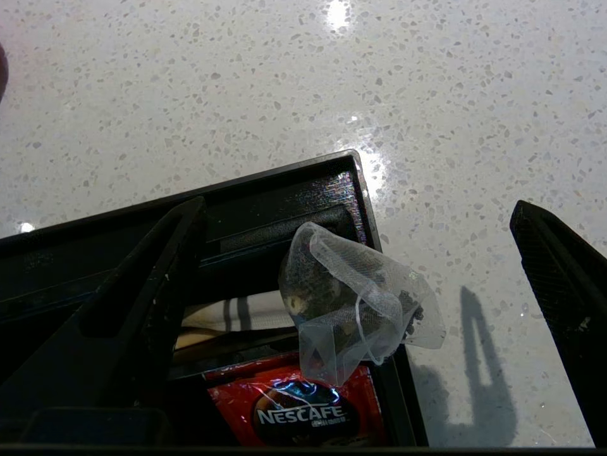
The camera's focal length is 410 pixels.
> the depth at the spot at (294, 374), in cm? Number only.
15.5
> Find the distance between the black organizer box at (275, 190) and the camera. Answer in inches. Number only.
8.8
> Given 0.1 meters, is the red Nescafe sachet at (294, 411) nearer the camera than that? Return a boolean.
False
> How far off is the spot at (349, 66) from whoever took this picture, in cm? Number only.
23.7
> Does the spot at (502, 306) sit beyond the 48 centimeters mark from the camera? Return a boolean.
False
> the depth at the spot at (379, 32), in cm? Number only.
23.7
